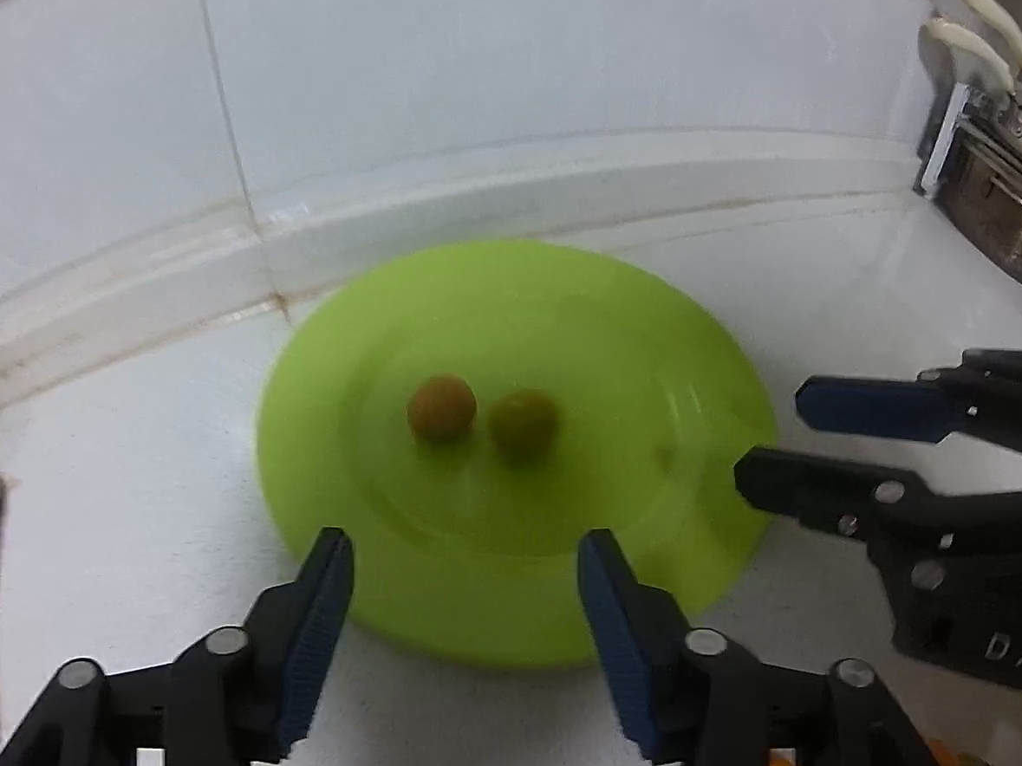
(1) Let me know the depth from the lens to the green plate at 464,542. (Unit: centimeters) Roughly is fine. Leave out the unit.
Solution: 19
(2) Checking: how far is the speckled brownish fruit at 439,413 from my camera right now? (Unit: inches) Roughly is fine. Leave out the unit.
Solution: 8
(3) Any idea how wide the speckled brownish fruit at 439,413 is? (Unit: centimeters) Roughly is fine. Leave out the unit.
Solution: 3
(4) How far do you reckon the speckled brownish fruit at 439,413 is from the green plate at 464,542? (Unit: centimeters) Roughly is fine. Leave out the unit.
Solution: 5
